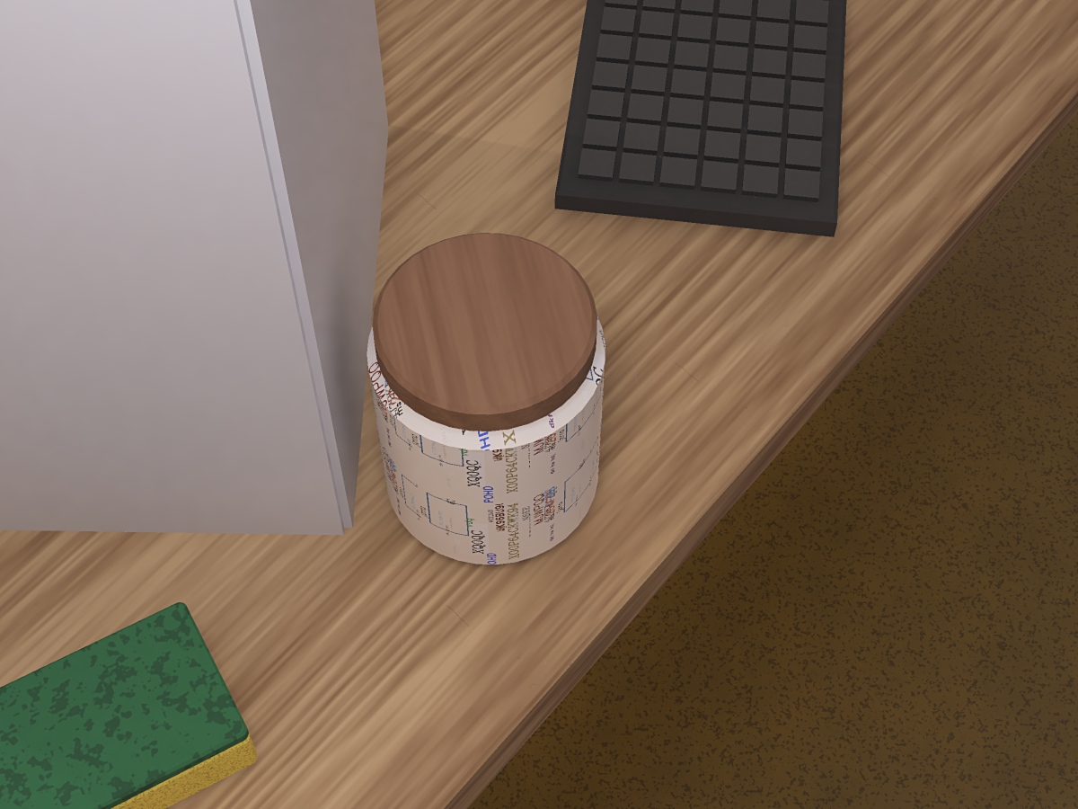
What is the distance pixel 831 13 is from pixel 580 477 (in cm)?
31.7

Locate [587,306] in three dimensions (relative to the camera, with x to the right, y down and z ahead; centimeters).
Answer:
(1.8, -3.6, 59.8)

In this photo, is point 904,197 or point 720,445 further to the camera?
point 904,197

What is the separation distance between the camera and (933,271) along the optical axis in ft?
2.548

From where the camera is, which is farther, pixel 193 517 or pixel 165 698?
pixel 193 517

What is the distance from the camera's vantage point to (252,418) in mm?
601

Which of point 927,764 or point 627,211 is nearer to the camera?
point 627,211

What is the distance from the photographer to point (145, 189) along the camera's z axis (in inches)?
19.50

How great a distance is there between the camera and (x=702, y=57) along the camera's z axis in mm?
801

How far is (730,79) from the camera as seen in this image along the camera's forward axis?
0.792 m

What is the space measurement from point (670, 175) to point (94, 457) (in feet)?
0.965

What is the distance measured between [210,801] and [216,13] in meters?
0.310

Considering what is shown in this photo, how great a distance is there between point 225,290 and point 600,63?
0.320 m

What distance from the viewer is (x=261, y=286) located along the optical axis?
0.535 metres

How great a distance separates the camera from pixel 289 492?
646mm

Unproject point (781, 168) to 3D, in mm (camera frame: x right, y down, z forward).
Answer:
(113, -110, 765)

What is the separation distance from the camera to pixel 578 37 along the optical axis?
0.832 m
